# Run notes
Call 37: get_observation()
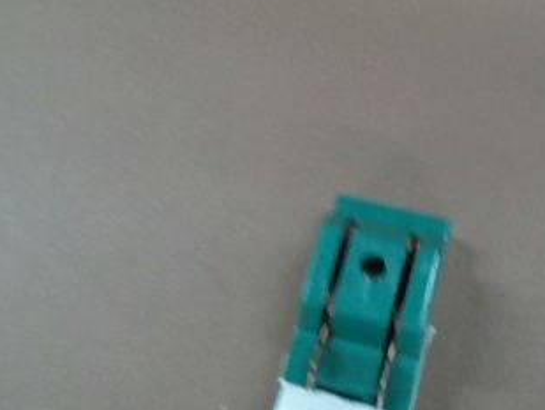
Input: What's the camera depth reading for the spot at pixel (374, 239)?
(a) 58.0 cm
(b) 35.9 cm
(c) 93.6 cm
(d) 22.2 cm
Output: (d)
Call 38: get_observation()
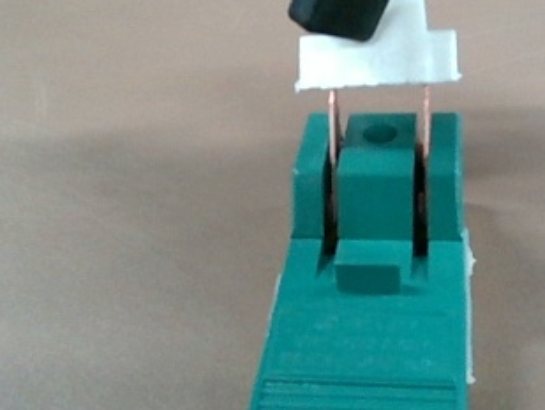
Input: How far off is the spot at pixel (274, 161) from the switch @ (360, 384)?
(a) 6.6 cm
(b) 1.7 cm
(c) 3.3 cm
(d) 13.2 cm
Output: (d)
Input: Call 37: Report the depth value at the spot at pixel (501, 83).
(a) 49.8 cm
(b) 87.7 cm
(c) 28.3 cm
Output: (c)
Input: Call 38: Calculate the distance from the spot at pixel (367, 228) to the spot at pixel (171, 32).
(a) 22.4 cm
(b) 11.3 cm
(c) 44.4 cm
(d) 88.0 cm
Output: (a)
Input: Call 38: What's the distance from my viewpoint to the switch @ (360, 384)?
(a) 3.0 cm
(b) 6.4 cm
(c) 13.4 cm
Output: (c)
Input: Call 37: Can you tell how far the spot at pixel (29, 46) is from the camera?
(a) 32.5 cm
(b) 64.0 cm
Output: (a)
